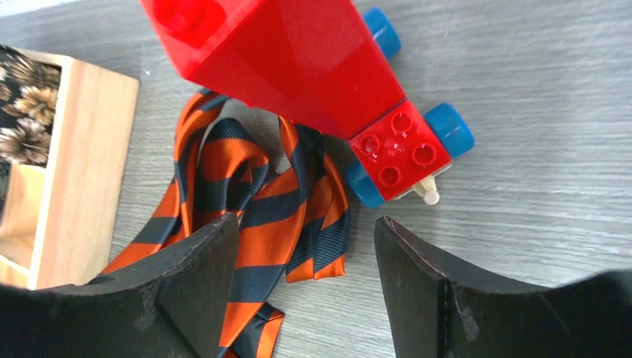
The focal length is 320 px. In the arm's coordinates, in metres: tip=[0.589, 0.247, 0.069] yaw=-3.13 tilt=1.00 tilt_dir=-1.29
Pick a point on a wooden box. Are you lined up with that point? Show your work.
Wooden box: pixel (62, 199)
Where the gripper would land if lowered straight down: (324, 220)
Error right in the picture ≈ -0.189 m
Error up in the picture ≈ 0.012 m
Picture right, in the arm's axes = (cos(yaw), sin(yaw)) = (cos(-3.13), sin(-3.13)) = (-1.000, -0.012)
Picture up, in the arm's axes = (-sin(yaw), cos(yaw)) = (0.012, -1.000)
Move = error right · picture right + error up · picture up = -0.189 · (-1.000, -0.012) + 0.012 · (0.012, -1.000) = (0.189, -0.010) m
Goal = tip + move = (0.589, 0.247) + (0.189, -0.010) = (0.778, 0.237) m
Length of the move = √(0.189² + (-0.010)²) = 0.189 m
Lined up (within 0.02 m)? 0.189 ≥ 0.02, so no
